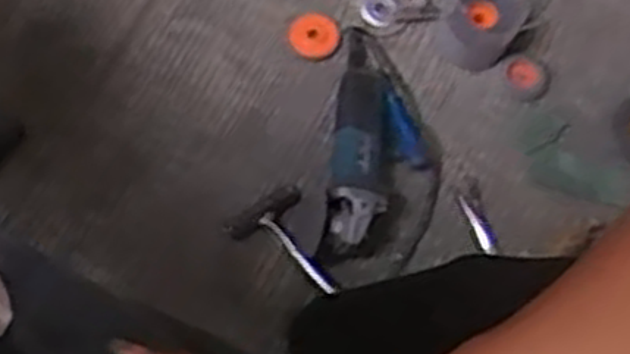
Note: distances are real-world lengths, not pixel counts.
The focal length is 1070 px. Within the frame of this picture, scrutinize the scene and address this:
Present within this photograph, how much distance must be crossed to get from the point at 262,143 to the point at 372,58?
193 mm

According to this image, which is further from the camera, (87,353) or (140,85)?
(140,85)

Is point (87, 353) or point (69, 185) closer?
point (87, 353)

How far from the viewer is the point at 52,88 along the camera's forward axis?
140.1 cm

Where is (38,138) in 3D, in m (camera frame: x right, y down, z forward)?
(-0.378, -0.051, 1.443)

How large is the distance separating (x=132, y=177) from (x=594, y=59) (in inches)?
25.60

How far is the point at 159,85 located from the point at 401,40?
0.331 meters

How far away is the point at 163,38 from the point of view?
4.762 feet

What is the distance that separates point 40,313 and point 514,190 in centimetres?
89.6

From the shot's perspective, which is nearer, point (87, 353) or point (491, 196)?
point (87, 353)

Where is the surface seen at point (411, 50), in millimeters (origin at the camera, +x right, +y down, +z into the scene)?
(130, -171, 1459)

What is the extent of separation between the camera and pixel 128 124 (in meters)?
1.401

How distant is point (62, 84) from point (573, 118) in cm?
68.1

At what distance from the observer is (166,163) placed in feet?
4.511

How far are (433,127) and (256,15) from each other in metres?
0.287

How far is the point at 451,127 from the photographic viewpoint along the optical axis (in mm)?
1419

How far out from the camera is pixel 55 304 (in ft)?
1.925

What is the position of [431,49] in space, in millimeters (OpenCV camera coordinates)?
(156, -173, 1461)

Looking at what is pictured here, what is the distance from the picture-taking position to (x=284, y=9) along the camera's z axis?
1.467m

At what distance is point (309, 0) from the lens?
4.817ft

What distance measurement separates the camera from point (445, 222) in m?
1.382
